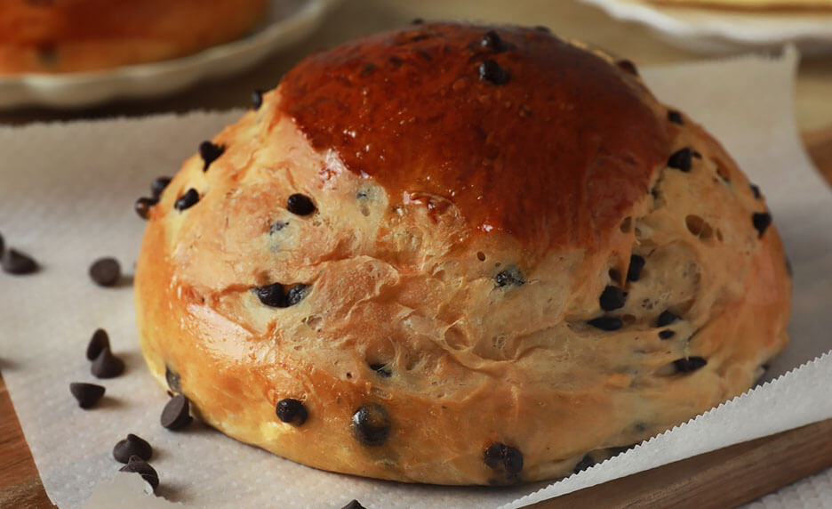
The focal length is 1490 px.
Input: Give the depth of the round bread loaf @ (460, 264) relative to the camera. A rough figure will do.
Output: 34 centimetres
Input: Which sits closer to the camera, pixel (665, 170) or pixel (826, 262), in this frame?
Output: Pixel (665, 170)
Input: How much distance separates the camera from pixel (737, 344)? A rough figure will do.
Output: 36 centimetres
Input: How far does pixel (476, 375) lie from the point of view of this shot? A rough figure will do.
Output: 34 centimetres
Input: What is the true 3D distance from pixel (737, 344) to the round bread loaf @ (460, 264)? A rough figure will do.
Output: 7 centimetres
Input: What's the 3D distance pixel (826, 262) to pixel (665, 170)? A rough figure will do.
Output: 9 centimetres
